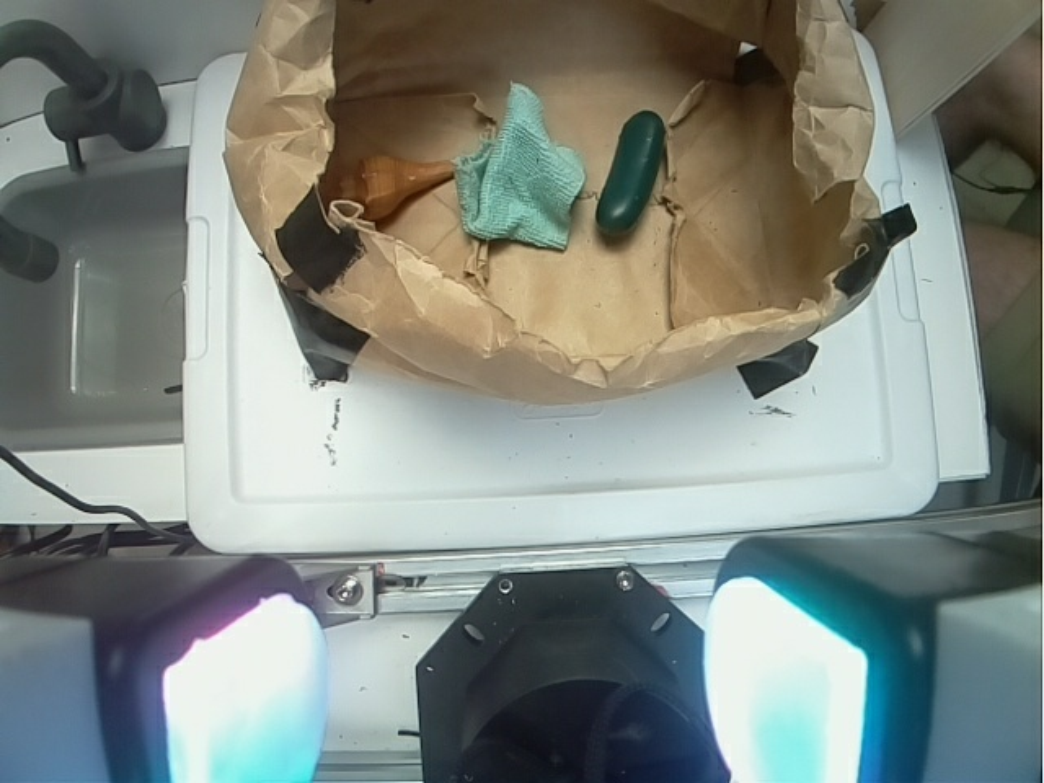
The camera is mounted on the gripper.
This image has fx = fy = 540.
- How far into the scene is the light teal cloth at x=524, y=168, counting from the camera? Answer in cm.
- 27.5 centimetres.
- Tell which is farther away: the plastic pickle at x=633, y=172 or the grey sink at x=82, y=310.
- The grey sink.
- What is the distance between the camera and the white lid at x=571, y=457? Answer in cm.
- 28.7 centimetres.
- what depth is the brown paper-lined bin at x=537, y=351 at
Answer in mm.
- 159 millimetres.
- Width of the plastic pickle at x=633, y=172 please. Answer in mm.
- 24 millimetres.
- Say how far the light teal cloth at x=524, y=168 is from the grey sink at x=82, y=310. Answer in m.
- 0.313 metres.
